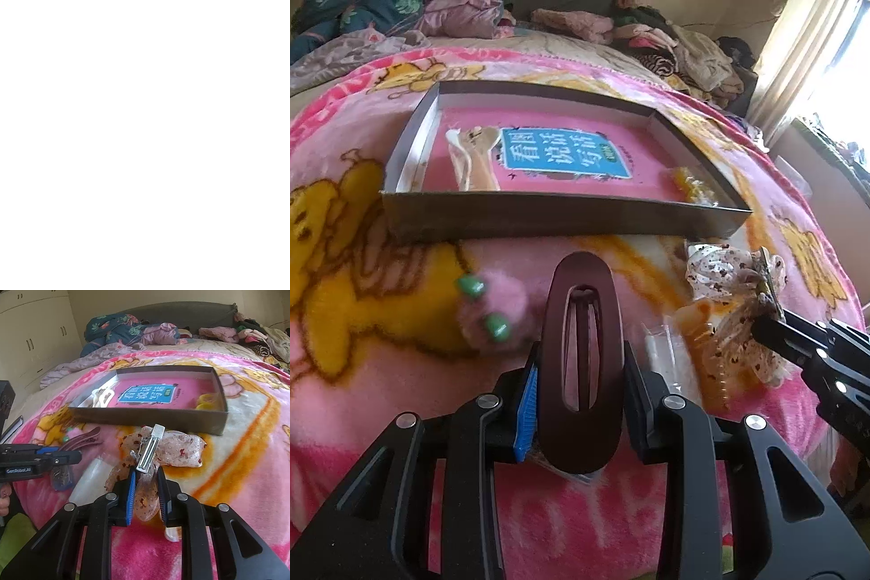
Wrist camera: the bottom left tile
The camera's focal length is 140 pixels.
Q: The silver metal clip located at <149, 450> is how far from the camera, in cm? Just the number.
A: 12.1
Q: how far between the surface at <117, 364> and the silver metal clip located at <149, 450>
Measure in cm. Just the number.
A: 60.8
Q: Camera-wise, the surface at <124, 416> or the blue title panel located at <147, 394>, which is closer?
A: surface at <124, 416>
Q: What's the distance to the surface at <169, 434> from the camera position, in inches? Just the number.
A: 6.4
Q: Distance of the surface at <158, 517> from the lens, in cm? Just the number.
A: 12.9
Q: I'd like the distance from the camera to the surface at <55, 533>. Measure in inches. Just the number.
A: 1.7
